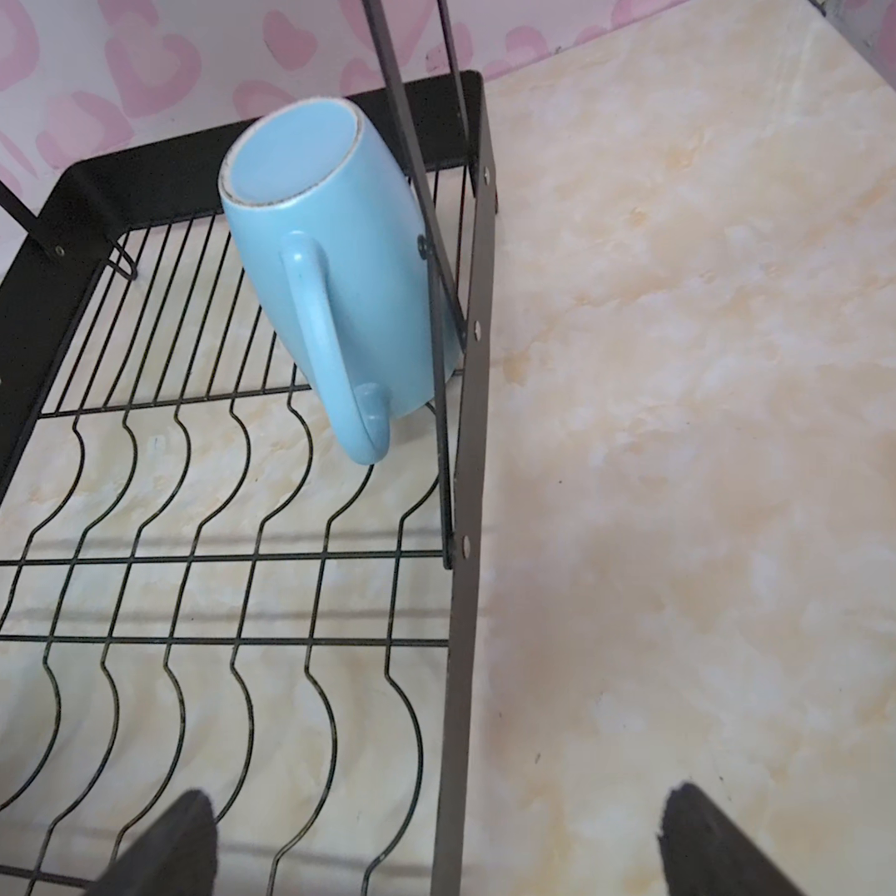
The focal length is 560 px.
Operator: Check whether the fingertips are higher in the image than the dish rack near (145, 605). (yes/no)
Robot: no
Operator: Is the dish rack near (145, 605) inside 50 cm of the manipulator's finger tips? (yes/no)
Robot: yes
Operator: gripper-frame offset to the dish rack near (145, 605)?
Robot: left 14.2 cm, then down 7.6 cm, then forward 16.0 cm
